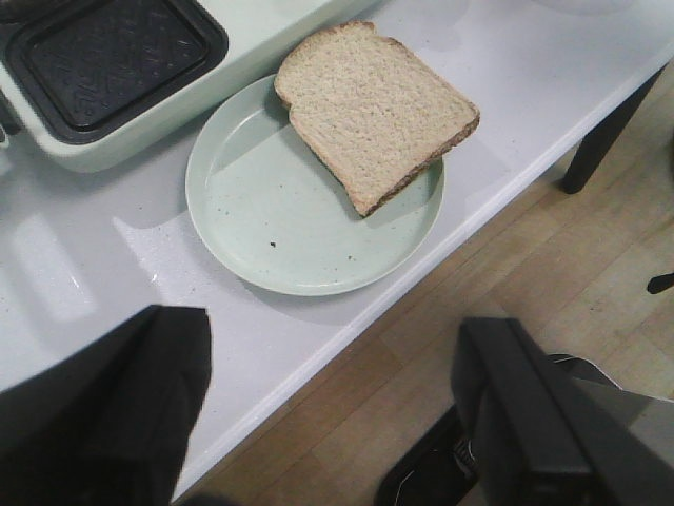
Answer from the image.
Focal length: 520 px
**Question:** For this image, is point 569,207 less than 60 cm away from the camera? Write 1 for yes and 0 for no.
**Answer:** 0

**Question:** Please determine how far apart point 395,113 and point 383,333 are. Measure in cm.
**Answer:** about 80.3 cm

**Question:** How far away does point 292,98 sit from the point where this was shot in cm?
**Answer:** about 38.7 cm

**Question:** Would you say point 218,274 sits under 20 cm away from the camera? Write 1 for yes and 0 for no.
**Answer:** 0

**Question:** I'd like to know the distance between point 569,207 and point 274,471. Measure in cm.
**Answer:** about 86.7 cm

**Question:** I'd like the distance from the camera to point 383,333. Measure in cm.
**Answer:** about 111.6 cm

